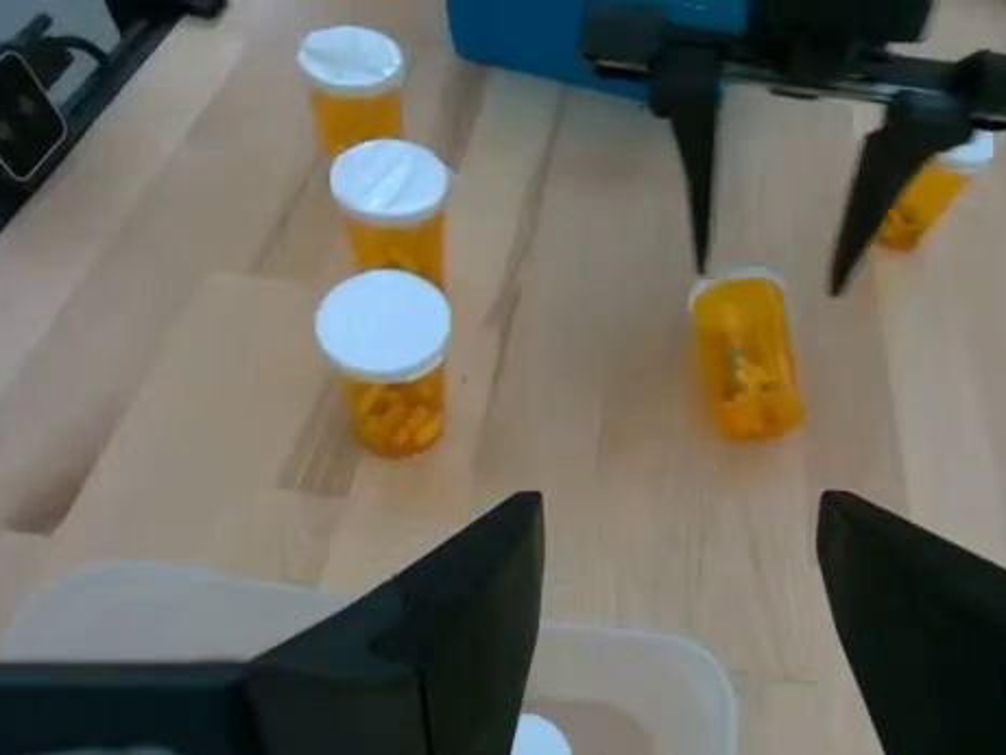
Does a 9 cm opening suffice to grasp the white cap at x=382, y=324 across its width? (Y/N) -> Y
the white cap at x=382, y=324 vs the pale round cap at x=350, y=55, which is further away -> the pale round cap
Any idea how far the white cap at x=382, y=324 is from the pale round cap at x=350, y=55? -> 15.3 cm
